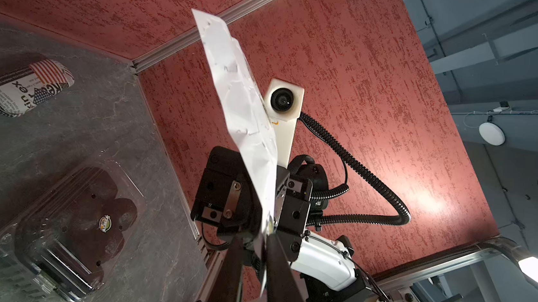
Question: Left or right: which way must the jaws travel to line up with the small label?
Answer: left

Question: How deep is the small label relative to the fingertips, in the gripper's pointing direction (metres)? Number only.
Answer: 0.189

